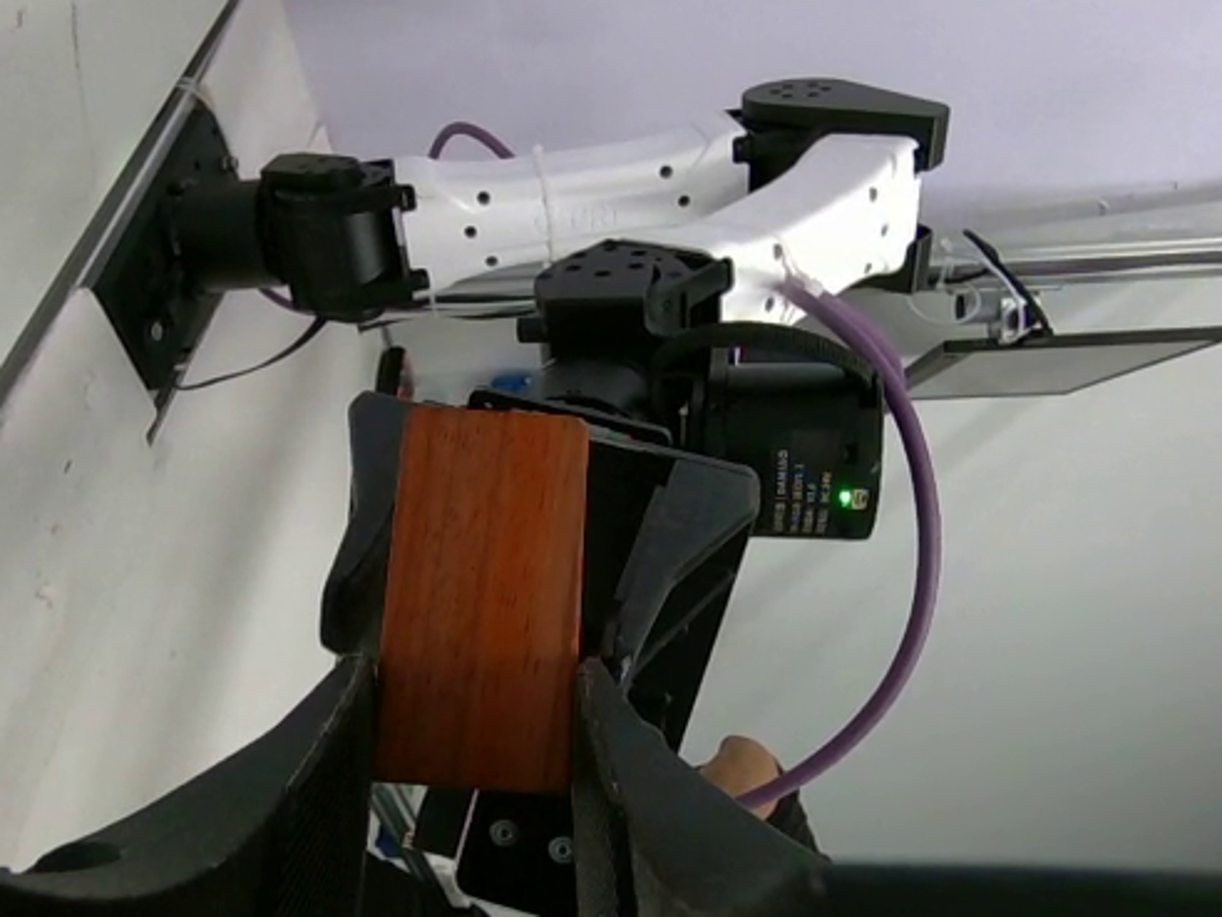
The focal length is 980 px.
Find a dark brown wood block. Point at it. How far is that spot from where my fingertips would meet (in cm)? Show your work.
Where the fingertips would meet: pixel (471, 669), depth ≈ 14.9 cm
Dark brown wood block: pixel (490, 515), depth ≈ 14.9 cm
Ahead = object depth − fingertip depth = 14.9 − 14.9 = 0.0 cm
Right of the fingertips ≈ 0.3 cm
Down from the fingertips ≈ -2.3 cm
Distance = √(ahead² + right² + down²) = √(0.0² + 0.3² + (-2.3)²) = 2.3 cm
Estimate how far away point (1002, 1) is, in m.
0.708
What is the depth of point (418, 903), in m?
1.081
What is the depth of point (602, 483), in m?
0.224
